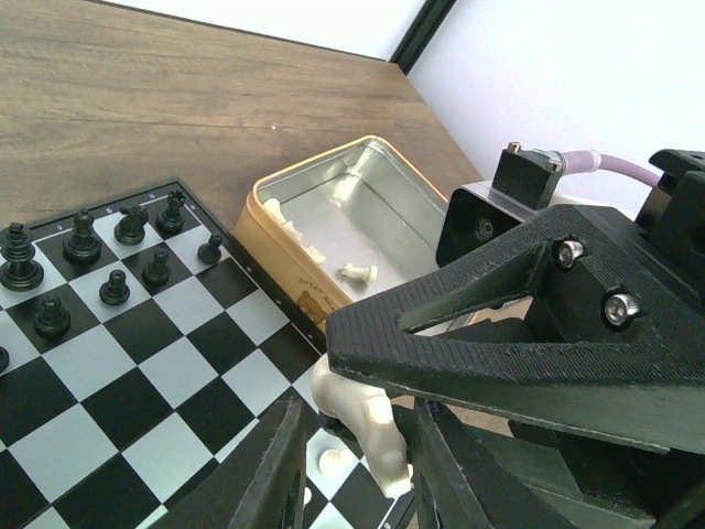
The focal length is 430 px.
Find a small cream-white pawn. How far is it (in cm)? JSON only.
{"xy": [366, 274], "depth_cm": 36.6}
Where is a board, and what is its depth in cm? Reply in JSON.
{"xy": [123, 410], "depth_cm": 22.0}
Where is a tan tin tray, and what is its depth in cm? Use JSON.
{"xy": [360, 204], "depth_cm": 43.6}
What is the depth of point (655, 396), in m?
0.076
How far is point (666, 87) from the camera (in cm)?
48.8
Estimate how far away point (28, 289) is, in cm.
22.9
